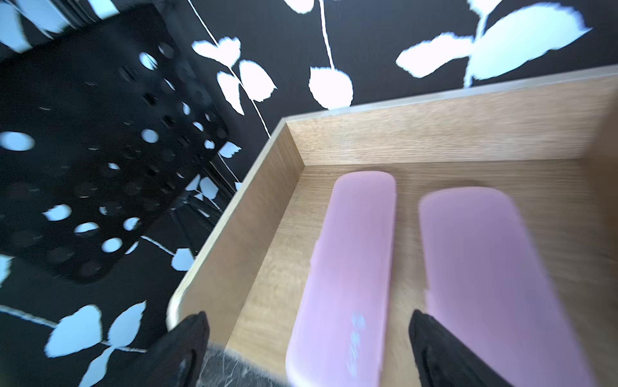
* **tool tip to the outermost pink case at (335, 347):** 116 millimetres
